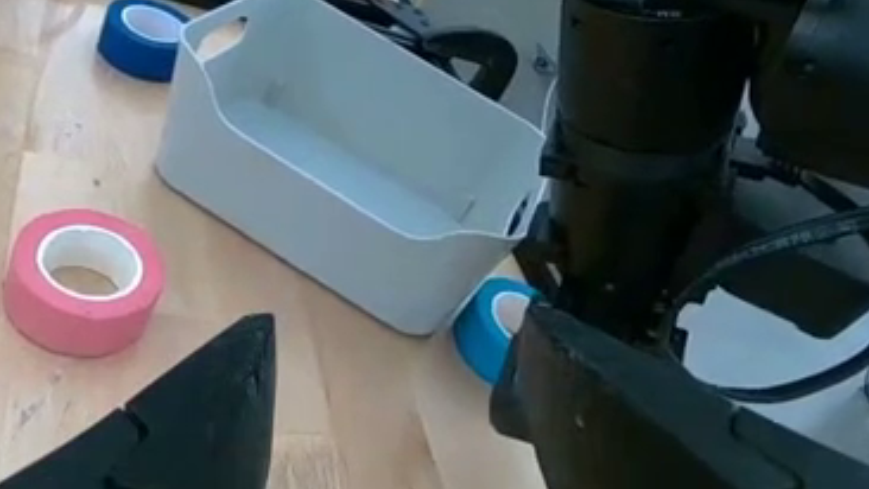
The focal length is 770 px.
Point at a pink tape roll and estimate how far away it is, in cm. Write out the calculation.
Location: (77, 324)
Edges: (11, 267), (156, 300)
Apparent size = sqrt((156 - 11)**2 + (300 - 267)**2) = 149 px
True size ~ 5.8 cm
Depth = focal length * true size / apparent size = 770 * 5.8 / 149 = 30.0 cm
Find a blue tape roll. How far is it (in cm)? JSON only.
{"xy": [136, 46], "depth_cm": 46.6}
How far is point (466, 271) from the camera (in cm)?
37.0
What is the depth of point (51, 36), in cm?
47.3
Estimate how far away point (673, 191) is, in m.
0.253
